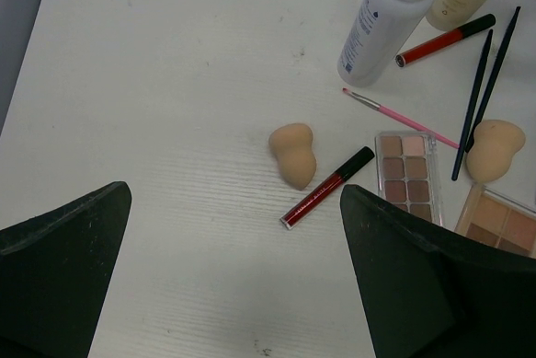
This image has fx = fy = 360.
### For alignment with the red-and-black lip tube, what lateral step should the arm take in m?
0.076 right

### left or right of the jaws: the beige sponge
right

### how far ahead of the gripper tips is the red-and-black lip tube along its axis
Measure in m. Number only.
0.095

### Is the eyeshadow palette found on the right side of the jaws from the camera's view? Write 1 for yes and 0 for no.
1

